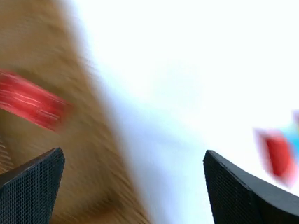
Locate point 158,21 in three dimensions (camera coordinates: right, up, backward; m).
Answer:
(0.010, 0.098, -0.300)

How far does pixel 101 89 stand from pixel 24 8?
4.18 inches

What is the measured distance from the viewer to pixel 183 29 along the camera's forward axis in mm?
308

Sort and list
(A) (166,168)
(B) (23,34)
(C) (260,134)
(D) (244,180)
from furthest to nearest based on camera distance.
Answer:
1. (C) (260,134)
2. (A) (166,168)
3. (B) (23,34)
4. (D) (244,180)

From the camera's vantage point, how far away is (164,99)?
0.31 m

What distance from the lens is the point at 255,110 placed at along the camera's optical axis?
1.101 ft

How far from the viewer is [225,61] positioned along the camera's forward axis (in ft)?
1.06

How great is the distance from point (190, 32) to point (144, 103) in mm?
94

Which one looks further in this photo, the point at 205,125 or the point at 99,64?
the point at 205,125

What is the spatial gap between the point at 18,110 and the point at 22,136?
31 millimetres

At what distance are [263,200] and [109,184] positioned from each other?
0.751 ft

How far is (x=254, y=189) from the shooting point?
9.1cm

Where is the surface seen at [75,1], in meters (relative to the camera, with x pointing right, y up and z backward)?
(-0.075, 0.112, -0.279)

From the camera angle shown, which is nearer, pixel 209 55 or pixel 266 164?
pixel 209 55

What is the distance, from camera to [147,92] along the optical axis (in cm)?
30.3

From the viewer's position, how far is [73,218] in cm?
28.5

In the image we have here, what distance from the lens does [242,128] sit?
1.092 ft

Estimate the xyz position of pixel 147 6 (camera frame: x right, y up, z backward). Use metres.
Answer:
(-0.002, 0.113, -0.297)

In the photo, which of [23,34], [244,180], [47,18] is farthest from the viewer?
[23,34]

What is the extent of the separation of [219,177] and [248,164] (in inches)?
9.46

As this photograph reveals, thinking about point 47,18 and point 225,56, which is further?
point 225,56

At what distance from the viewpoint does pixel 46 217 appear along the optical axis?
125 mm

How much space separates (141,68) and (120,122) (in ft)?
0.21
